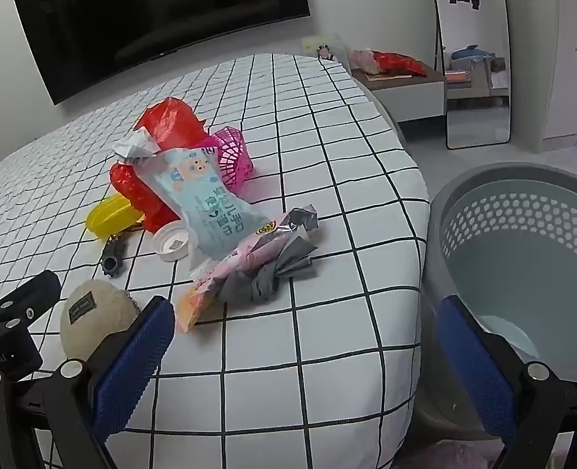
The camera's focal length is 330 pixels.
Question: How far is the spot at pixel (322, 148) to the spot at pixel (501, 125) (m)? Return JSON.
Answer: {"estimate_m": 1.634}

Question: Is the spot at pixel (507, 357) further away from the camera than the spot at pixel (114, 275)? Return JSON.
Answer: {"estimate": false}

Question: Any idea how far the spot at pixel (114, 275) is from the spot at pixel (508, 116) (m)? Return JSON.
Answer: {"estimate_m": 1.877}

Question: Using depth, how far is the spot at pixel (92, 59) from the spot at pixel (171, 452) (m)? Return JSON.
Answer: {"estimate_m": 1.712}

